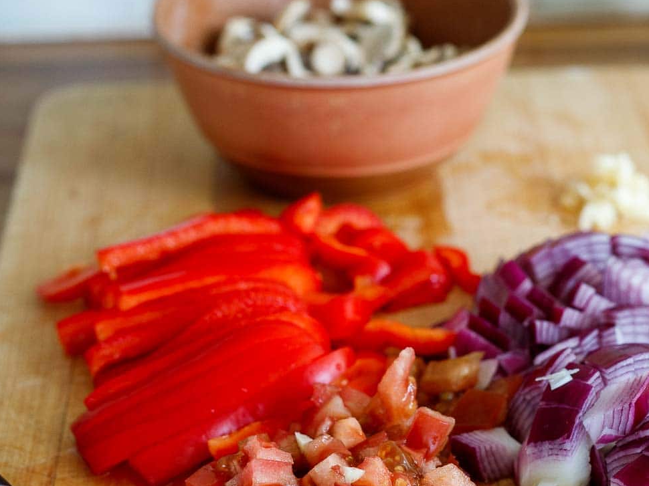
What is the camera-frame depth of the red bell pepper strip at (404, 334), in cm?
86.4
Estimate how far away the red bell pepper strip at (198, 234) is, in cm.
90.1
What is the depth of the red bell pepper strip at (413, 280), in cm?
89.1
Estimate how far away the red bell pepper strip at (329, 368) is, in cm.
84.0
